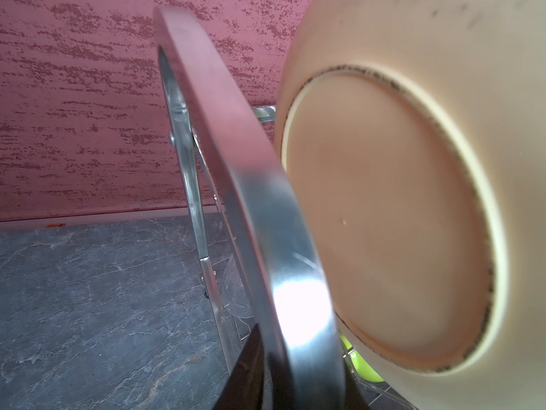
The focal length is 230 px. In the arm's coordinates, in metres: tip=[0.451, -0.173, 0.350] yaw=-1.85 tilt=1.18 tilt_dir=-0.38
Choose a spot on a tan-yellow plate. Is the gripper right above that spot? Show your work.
Tan-yellow plate: pixel (448, 124)
Going straight down, the gripper lands at: (234, 391)
Error right in the image ≈ 0.021 m
Error up in the image ≈ 0.028 m
Image right, in the arm's axes = (cos(yaw), sin(yaw)) = (cos(-1.85), sin(-1.85)) = (-0.276, -0.961)
Image up, in the arm's axes = (-sin(yaw), cos(yaw)) = (0.961, -0.276)
Move = error right × image right + error up × image up = 0.021 × (-0.276, -0.961) + 0.028 × (0.961, -0.276) = (0.021, -0.028) m
Goal = tip + move = (0.451, -0.173) + (0.021, -0.028) = (0.472, -0.201) m
Distance to move = √(0.021² + (-0.028)²) = 0.035 m
Lined up (within 0.02 m)? 0.035 ≥ 0.02, so no
